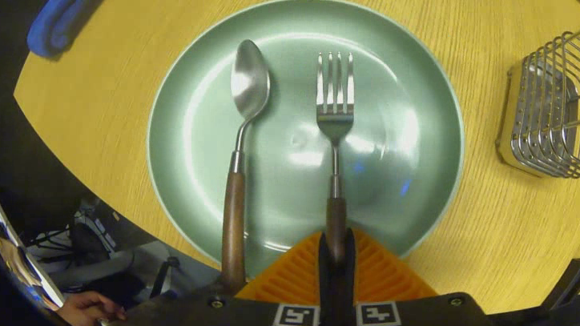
Prompt: Let me know the depth of the green plate near (412,74). (Unit: cm) No need to be exact. Answer in JSON.
Response: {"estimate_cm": 14}

Prompt: Given 7 cm, is the point at (448,6) nearer the camera than that? Answer in JSON.
Response: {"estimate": false}

Prompt: How far away does the point at (559,131) sit from the point where this was shot in cm? No need to be exact. Answer in JSON.
Response: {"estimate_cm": 9}

Prompt: Let me check the distance from the point at (448,6) to the green plate near (412,74). (Unit: cm) No need to be exact. Answer in JSON.
Response: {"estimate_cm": 9}

Prompt: dist the point at (397,195) to the point at (559,131) in cm? No need to be exact. Answer in JSON.
Response: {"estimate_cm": 11}

Prompt: Which has the larger distance to the camera, the point at (147,110) or the point at (267,306)? Answer in JSON.
Response: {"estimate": "point at (147,110)"}

